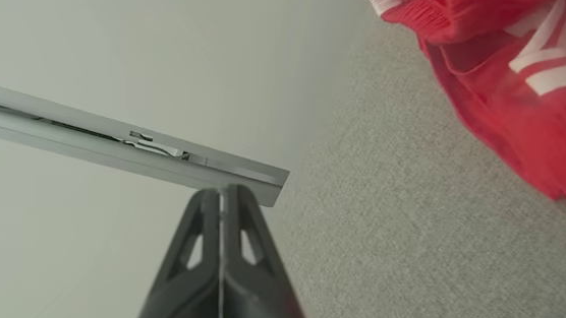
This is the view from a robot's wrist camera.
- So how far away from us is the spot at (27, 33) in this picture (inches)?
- 24.3 in
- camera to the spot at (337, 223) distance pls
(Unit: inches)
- 13.0 in
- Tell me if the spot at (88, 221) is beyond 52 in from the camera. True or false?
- false
